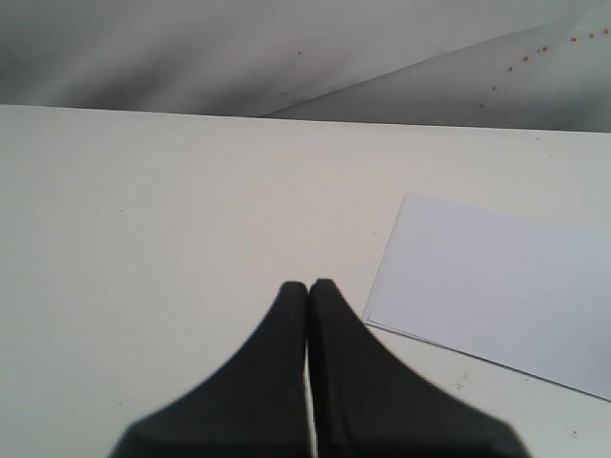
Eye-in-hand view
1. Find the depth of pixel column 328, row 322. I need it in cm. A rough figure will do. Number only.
9
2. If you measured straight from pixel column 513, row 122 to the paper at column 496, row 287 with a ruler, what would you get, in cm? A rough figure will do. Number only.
59
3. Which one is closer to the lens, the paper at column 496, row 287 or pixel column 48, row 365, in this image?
pixel column 48, row 365
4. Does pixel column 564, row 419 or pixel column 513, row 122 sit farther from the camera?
pixel column 513, row 122
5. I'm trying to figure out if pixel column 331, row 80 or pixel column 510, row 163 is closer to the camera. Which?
pixel column 510, row 163
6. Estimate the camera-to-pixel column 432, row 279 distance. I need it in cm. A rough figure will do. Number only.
43
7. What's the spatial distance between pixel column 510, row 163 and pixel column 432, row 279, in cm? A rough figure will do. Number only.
28
